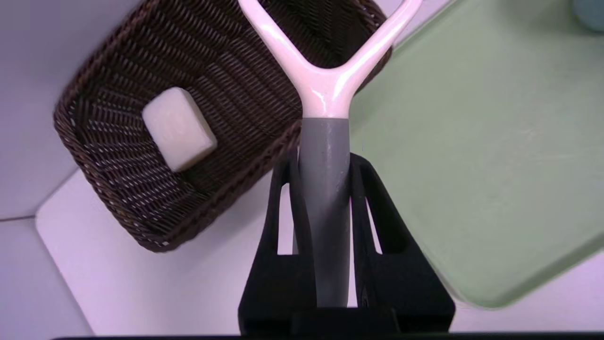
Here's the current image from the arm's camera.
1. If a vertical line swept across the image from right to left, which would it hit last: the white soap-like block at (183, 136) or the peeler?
the white soap-like block
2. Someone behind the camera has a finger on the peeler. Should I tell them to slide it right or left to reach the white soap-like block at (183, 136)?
left
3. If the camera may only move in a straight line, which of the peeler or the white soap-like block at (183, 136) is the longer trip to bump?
the white soap-like block
